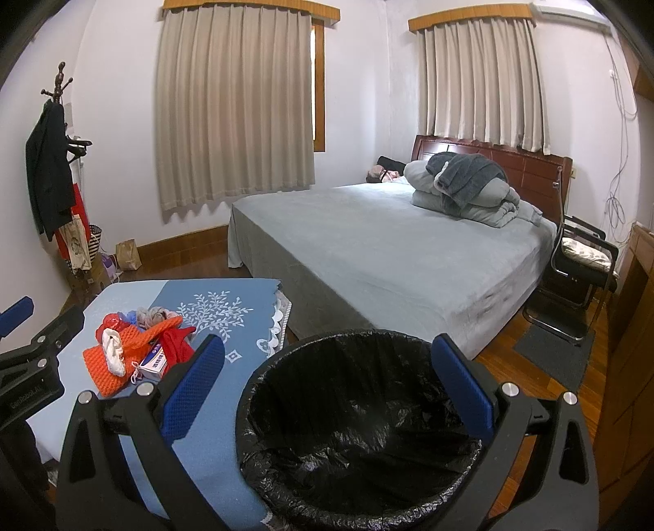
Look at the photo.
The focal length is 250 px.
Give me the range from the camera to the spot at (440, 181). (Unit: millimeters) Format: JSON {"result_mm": 1273}
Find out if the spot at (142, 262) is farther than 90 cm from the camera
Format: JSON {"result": true}
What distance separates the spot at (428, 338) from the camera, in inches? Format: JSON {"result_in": 21.4}
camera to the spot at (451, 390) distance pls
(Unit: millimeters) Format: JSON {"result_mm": 92}
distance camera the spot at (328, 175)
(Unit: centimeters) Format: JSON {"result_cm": 271.4}
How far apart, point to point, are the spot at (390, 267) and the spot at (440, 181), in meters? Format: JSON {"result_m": 0.829}
